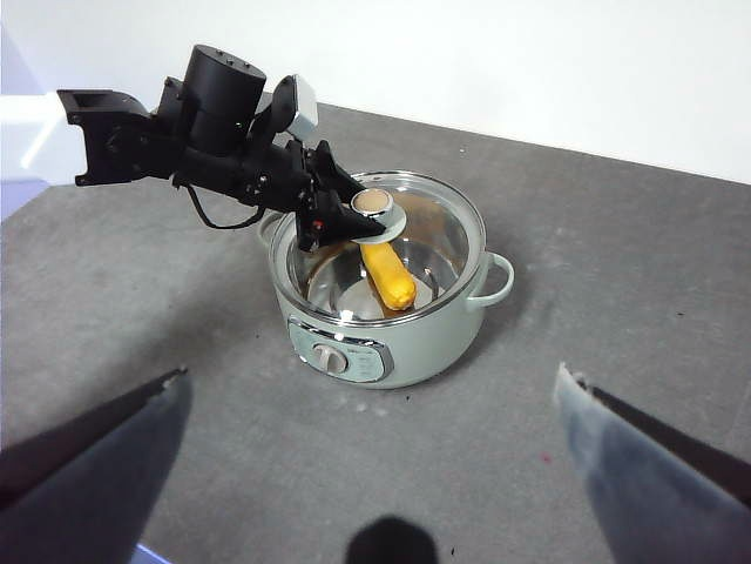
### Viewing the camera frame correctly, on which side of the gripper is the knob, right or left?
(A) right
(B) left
(B)

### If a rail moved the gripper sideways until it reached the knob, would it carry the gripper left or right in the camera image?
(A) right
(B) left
(B)

